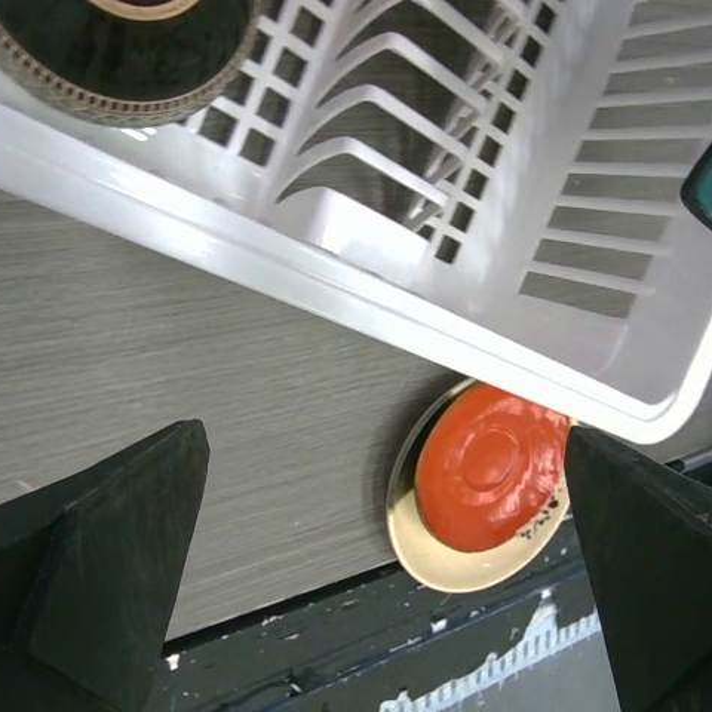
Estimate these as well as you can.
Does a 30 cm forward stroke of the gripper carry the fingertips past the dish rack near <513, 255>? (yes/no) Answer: yes
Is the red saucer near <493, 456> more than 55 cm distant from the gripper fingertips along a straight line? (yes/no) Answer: no
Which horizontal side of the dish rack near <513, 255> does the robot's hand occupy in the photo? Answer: left
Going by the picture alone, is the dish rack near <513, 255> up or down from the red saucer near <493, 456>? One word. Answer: up
